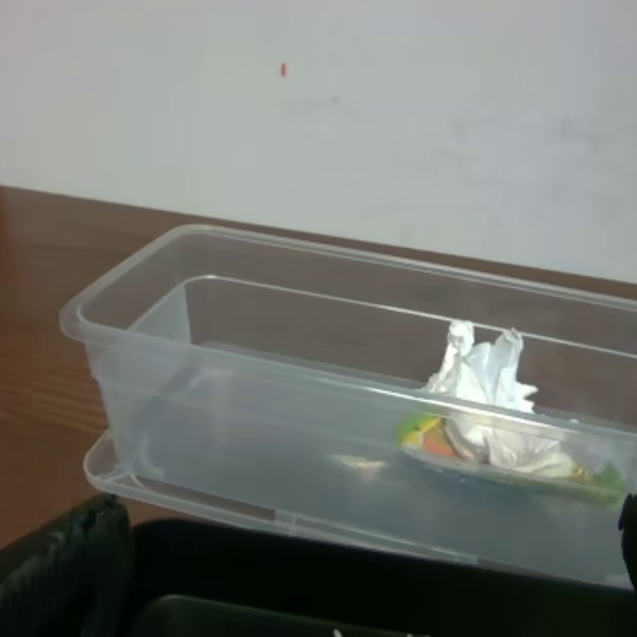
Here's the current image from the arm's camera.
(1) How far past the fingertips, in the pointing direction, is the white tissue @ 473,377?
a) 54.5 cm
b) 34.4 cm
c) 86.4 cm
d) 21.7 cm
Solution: d) 21.7 cm
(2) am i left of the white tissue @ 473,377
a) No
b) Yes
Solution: b) Yes
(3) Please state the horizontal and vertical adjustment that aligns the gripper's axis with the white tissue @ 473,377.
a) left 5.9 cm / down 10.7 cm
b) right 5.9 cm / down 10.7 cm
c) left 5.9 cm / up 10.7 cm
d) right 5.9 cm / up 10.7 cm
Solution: b) right 5.9 cm / down 10.7 cm
